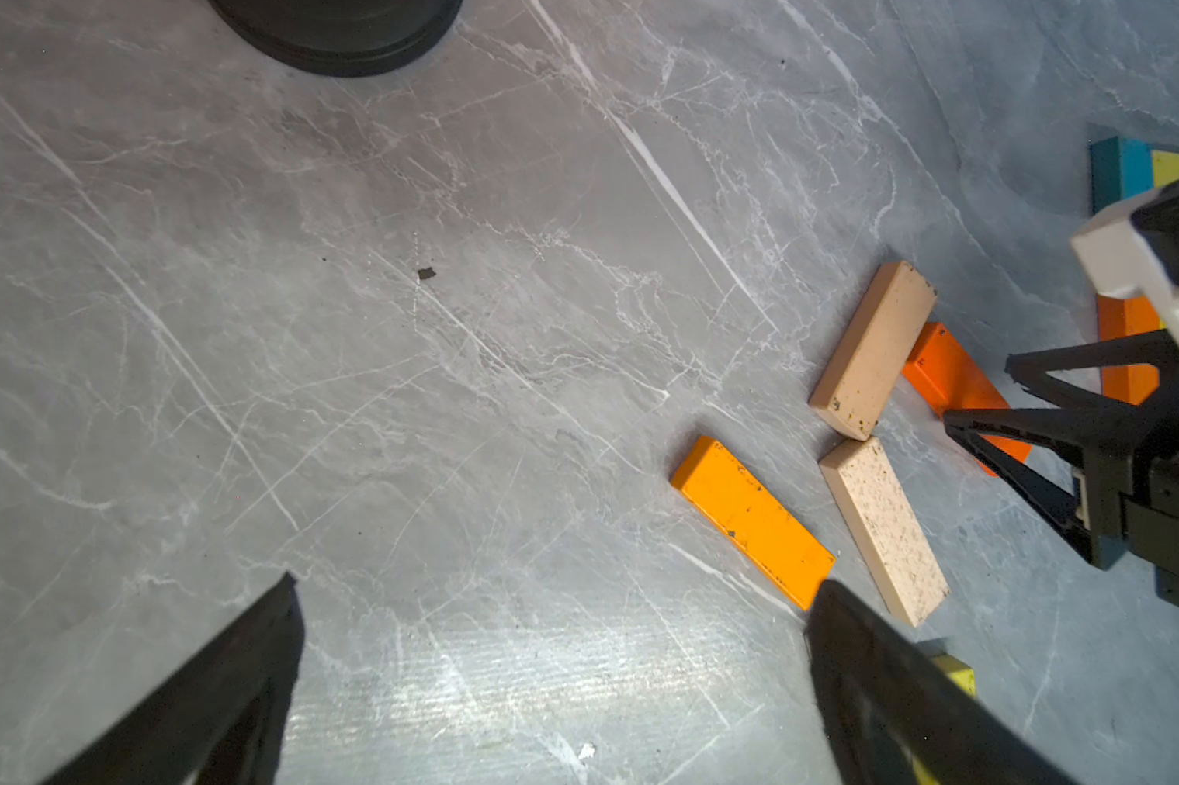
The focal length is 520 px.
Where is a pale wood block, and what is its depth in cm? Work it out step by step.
Position in the image: (858, 471)
Opposite edges: (843, 441), (927, 615)
Size in pixels = √((927 − 843)² + (615 − 441)²) = 193 px
Real size ≈ 9.2 cm
Depth = focal length × real size ÷ size in pixels = 520 × 9.2 ÷ 193 = 24.8 cm
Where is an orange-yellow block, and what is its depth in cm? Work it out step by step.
Position in the image: (713, 481)
Opposite edges: (734, 543), (776, 500)
Size in pixels = √((776 − 734)² + (543 − 500)²) = 60 px
Real size ≈ 2.8 cm
Depth = focal length × real size ÷ size in pixels = 520 × 2.8 ÷ 60 = 24.3 cm
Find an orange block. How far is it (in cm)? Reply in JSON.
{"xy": [941, 371], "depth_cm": 27.8}
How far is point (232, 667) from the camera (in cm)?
7.3
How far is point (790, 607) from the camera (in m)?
0.258
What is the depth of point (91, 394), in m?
0.192
